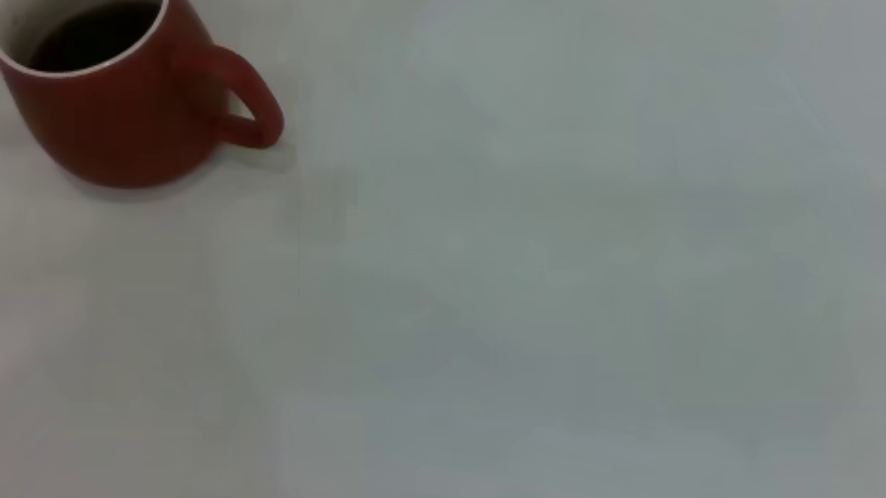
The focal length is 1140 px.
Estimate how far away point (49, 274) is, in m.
0.558
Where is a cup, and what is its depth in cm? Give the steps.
Pixel: (115, 94)
Edge pixels: (44, 147), (195, 13)
Apparent size = sqrt((195 - 44)^2 + (147 - 13)^2) = 202 px
Physical size: about 9.9 cm
Depth = focal length * physical size / apparent size = 1140 * 9.9 / 202 = 55.9 cm
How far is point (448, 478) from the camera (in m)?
0.505
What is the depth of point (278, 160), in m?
0.586
